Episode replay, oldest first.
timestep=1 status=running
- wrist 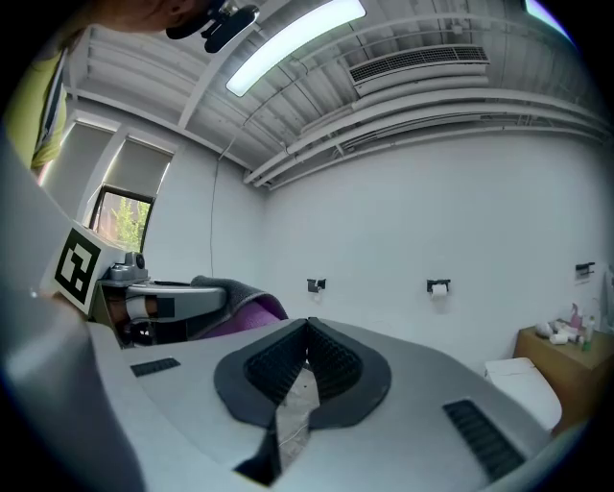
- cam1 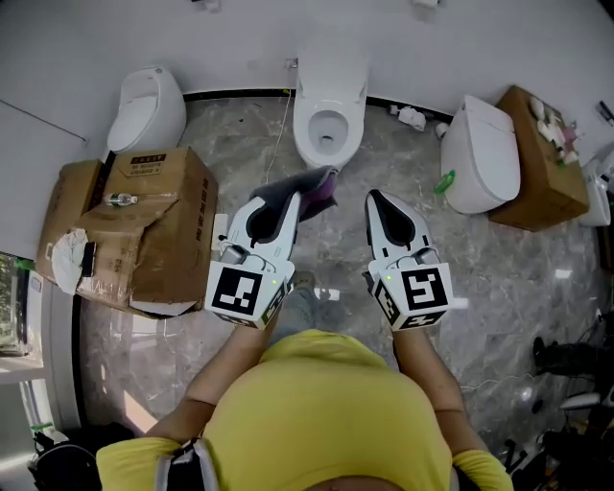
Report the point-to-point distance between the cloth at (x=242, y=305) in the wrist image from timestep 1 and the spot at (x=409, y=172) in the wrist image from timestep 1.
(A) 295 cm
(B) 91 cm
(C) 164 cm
(C) 164 cm
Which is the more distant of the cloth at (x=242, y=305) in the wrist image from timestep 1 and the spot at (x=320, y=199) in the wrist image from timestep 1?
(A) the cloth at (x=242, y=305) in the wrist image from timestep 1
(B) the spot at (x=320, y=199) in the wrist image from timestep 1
(B) the spot at (x=320, y=199) in the wrist image from timestep 1
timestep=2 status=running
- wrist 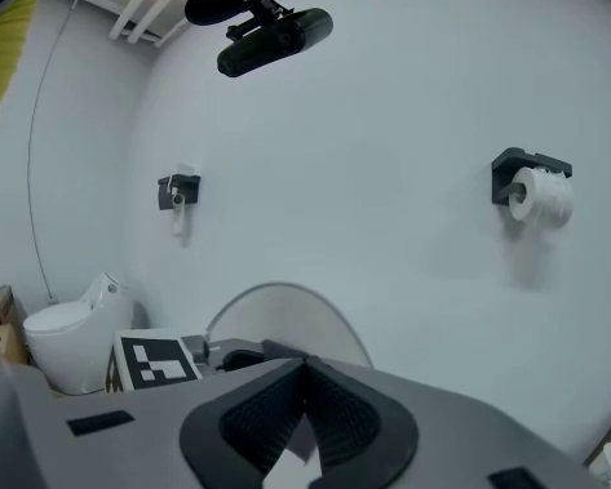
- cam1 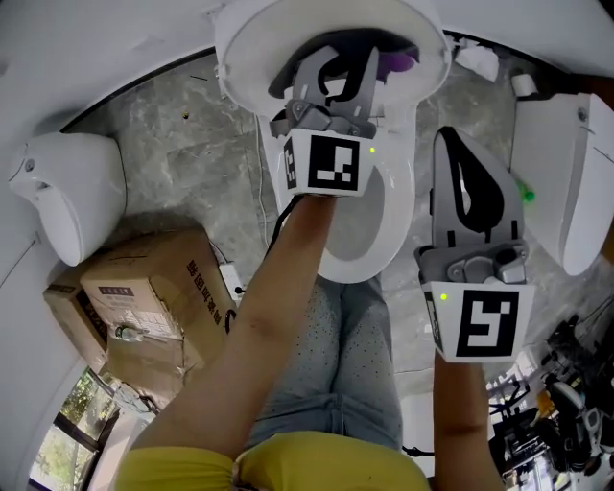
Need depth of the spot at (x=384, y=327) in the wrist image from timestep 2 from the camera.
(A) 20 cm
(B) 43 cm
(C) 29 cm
(B) 43 cm
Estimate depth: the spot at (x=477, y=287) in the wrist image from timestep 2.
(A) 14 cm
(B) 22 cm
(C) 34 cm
(C) 34 cm
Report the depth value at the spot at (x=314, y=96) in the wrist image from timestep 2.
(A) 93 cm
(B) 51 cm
(B) 51 cm
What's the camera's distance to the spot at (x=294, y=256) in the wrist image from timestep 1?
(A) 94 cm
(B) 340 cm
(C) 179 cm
(C) 179 cm
